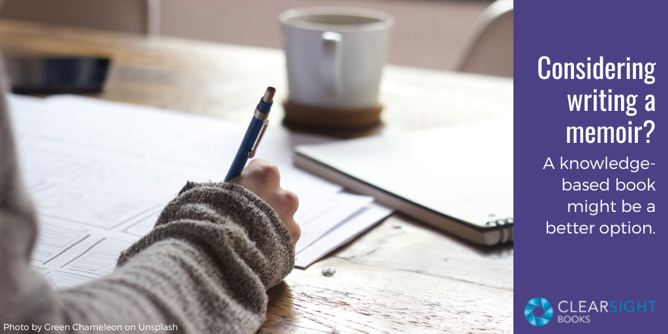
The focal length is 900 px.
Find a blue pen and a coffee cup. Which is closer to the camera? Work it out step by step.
Blue pen: at (252, 135), depth ≈ 56.6 cm
Coffee cup: at (334, 66), depth ≈ 80.3 cm
Compare the depths: 56.6 < 80.3
Answer: blue pen
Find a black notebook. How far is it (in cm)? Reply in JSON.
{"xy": [430, 175], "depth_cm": 68.7}
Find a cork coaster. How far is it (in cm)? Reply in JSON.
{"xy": [332, 119], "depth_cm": 83.2}
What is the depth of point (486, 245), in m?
0.608
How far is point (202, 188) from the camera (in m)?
0.531
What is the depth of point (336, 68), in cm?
80.5
